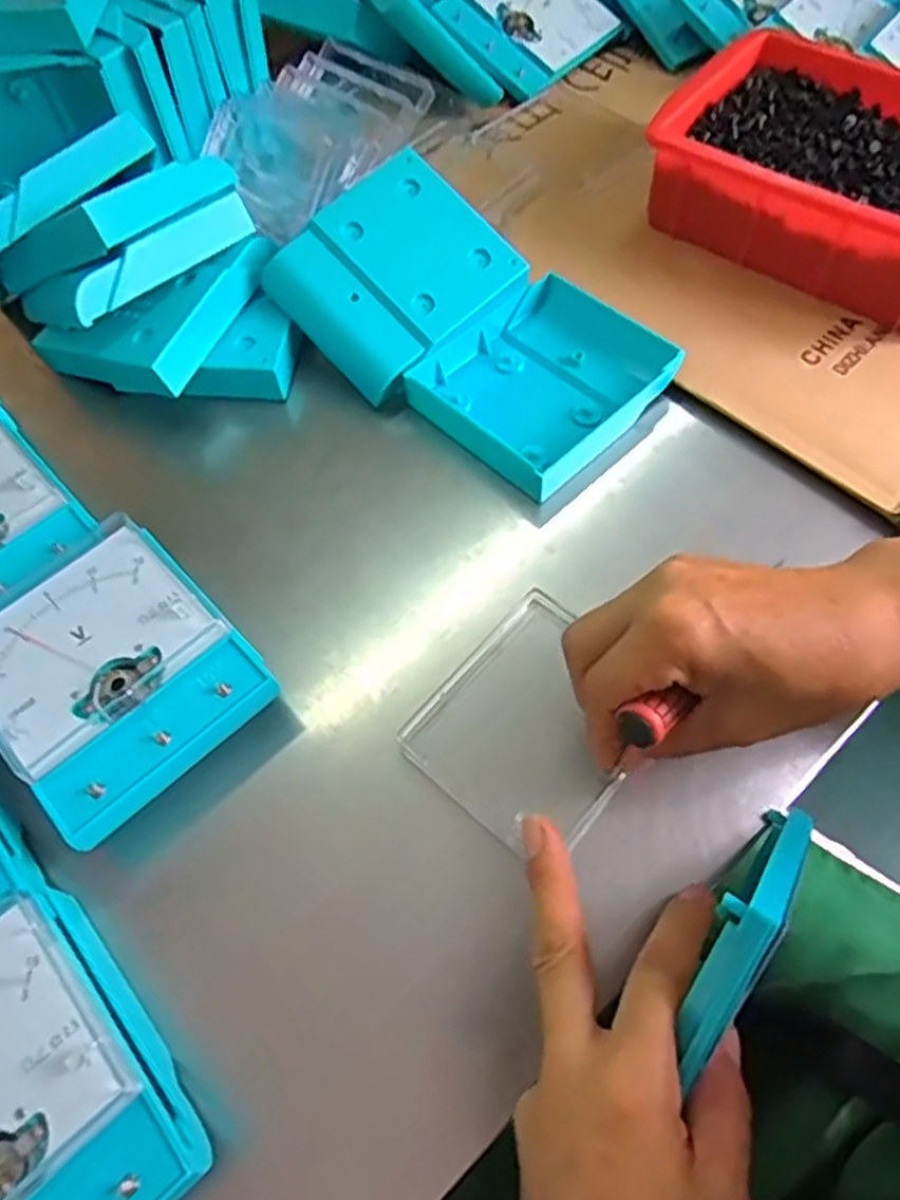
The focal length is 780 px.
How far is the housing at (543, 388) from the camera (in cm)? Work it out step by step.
Opposite edges: (470, 321), (620, 438)
Real span ≈ 10.3 cm
Span in the image = √((620 - 470)² + (438 - 321)²) = 190 px
Distance from the camera = focal length × real span / span in the image = 780 × 10.3 / 190 = 42.3 cm
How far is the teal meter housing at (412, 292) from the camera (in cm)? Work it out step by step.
Opposite edges: (319, 349), (471, 206)
Real span ≈ 11.9 cm
Span in the image = √((471 - 319)² + (349 - 206)²) = 209 px
Distance from the camera = focal length × real span / span in the image = 780 × 11.9 / 209 = 44.4 cm
